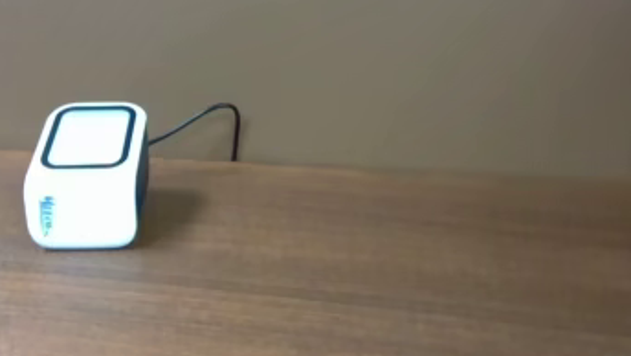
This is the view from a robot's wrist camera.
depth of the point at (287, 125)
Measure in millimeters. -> The point at (287, 125) sits about 626 millimeters away.
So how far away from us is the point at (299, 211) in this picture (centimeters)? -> It's 54 centimeters away.
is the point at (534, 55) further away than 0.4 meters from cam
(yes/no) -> Yes
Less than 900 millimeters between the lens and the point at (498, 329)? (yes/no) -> Yes
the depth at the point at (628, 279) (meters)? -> 0.46 meters or so.
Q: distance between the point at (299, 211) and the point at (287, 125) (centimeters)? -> 12 centimeters or so.
